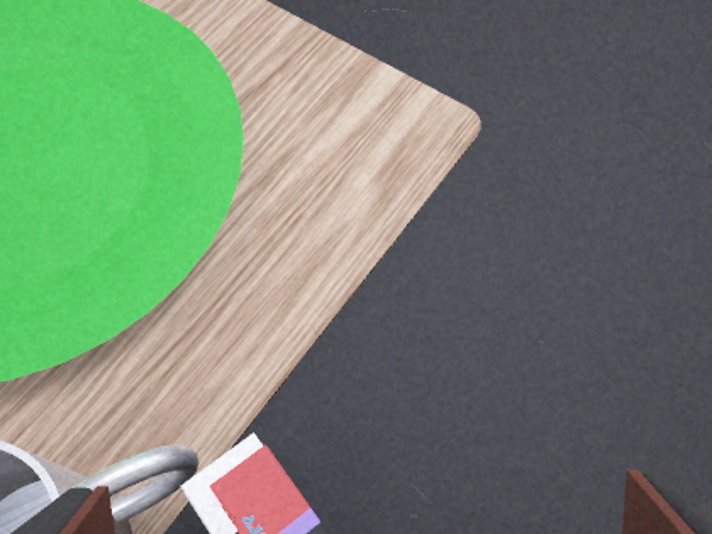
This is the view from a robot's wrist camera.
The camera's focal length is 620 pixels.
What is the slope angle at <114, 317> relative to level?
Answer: approximately 11°
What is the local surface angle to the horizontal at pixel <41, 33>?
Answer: approximately 13°
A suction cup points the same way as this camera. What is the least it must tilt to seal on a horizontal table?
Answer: approximately 28°
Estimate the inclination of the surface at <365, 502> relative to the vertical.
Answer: approximately 90°
